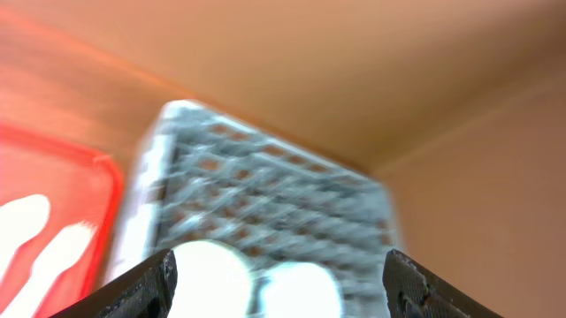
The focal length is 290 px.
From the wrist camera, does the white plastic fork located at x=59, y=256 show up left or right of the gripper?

Left.

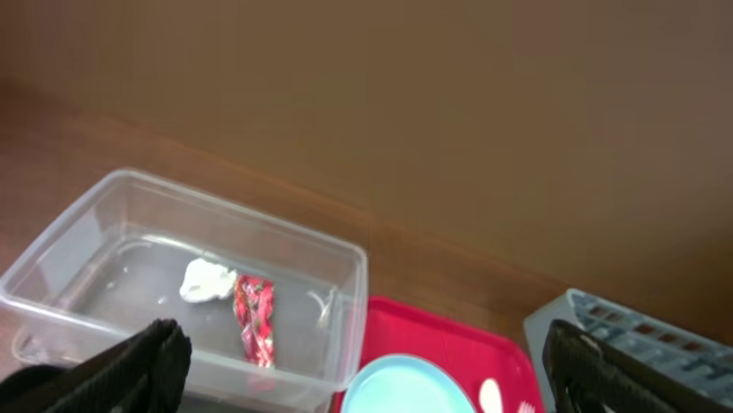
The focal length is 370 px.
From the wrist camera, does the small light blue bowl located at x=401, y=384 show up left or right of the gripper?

Right.

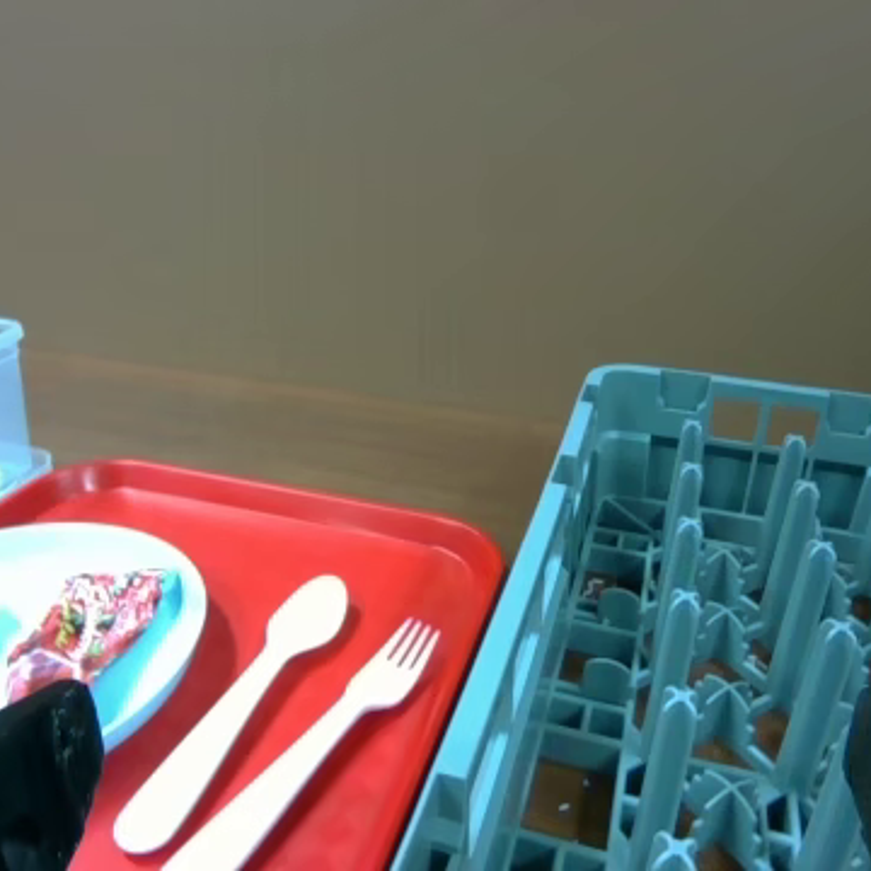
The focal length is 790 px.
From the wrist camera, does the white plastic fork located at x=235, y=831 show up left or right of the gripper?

Left.

